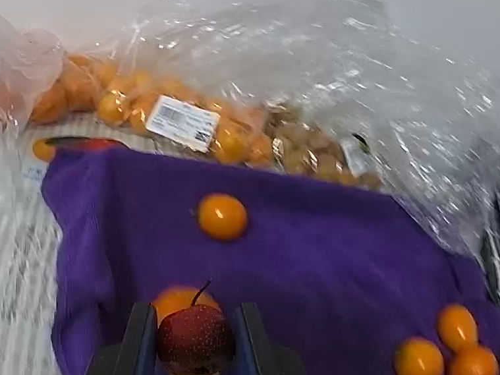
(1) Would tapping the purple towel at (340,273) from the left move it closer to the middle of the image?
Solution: no
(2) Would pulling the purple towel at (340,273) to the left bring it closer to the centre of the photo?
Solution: yes
